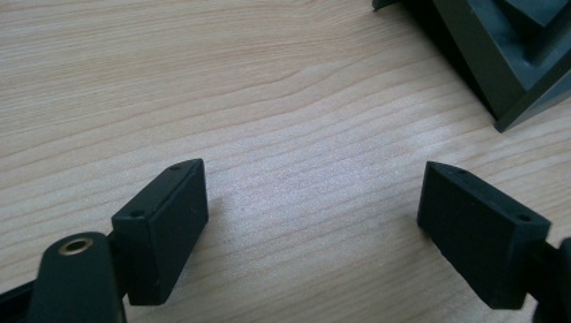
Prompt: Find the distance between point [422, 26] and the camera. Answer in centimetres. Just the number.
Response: 15.6

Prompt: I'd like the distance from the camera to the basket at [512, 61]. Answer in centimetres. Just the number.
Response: 11.3

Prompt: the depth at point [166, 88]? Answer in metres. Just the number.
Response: 0.134

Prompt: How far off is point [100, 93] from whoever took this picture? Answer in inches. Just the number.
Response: 5.2

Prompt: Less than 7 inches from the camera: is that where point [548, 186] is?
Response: yes

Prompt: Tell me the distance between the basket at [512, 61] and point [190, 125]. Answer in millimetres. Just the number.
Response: 131

